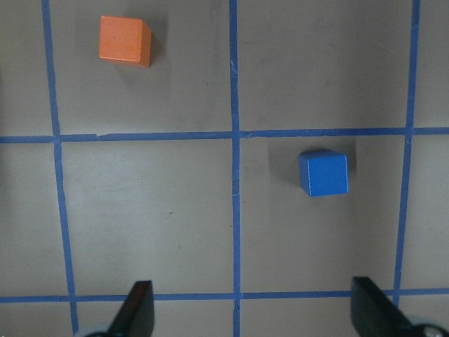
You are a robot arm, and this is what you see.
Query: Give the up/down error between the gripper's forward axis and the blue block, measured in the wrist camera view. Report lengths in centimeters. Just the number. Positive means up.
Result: +3.0
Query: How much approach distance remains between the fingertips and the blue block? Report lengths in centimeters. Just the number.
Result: 24.6
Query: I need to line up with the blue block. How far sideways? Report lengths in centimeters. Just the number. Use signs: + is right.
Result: +10.7
